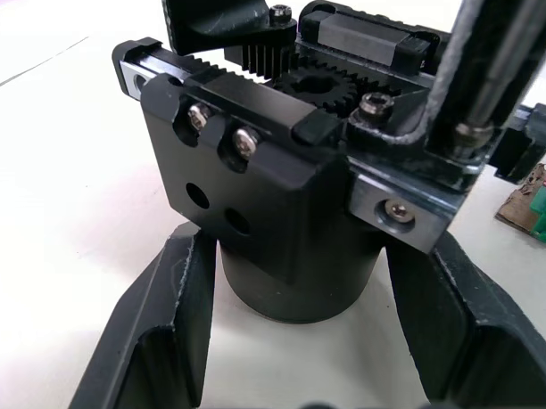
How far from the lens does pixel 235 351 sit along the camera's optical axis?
9.2 cm

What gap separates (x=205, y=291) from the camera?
0.250ft

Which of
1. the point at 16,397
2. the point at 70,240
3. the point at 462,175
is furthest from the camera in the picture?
the point at 70,240

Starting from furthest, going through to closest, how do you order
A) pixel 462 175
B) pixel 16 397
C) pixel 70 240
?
1. pixel 70 240
2. pixel 16 397
3. pixel 462 175

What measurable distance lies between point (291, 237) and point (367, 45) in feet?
0.142

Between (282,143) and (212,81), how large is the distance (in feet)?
0.063

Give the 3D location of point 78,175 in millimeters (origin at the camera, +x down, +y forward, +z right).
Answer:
(-12, 139, -79)

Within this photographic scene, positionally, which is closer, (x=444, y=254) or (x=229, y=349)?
(x=444, y=254)

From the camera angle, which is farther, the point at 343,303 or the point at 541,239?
the point at 541,239

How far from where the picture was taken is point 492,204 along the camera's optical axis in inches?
5.27

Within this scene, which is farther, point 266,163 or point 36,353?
point 36,353

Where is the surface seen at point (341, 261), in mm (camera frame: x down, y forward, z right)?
(12, 72, 14)

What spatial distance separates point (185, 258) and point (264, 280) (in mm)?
20

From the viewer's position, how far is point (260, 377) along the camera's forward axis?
0.088 metres

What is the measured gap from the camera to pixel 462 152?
1.98 inches

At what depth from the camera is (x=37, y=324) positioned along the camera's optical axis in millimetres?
96

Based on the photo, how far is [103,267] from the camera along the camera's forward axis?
0.107m

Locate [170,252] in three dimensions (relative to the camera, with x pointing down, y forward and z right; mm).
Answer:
(10, 71, -21)

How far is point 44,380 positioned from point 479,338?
9.9 centimetres

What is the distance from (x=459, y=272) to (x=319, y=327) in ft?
0.147

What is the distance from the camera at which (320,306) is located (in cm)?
8.5

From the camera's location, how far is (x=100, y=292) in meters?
0.102
